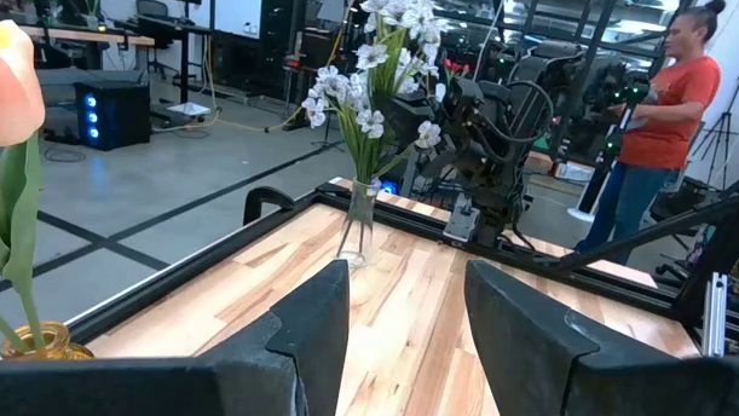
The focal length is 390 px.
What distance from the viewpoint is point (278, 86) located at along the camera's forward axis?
17.150 ft

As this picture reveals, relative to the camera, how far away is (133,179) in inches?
110.73

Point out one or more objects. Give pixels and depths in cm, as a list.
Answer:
- orange shirt (685, 81): 197.4 cm

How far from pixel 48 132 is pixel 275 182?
73.15 inches

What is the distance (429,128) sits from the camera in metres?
0.505

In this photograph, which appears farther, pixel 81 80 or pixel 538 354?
pixel 81 80

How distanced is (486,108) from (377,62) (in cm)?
17.7

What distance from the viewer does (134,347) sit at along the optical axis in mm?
413

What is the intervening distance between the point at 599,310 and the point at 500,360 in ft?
2.326

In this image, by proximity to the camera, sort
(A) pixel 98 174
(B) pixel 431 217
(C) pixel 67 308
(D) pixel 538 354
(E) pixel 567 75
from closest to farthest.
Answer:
1. (D) pixel 538 354
2. (E) pixel 567 75
3. (B) pixel 431 217
4. (C) pixel 67 308
5. (A) pixel 98 174

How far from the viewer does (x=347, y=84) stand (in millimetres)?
505

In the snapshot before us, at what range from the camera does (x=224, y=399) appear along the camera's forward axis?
0.120 ft

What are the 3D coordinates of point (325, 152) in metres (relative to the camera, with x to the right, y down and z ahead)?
(-0.474, -0.599, 4.284)

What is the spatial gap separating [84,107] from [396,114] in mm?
3515

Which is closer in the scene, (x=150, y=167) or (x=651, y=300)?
(x=651, y=300)

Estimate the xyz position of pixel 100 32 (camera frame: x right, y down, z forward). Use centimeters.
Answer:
(-213.1, -139.7, 309.8)

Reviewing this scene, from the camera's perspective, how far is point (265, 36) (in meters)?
4.982

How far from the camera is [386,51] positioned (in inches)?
19.48
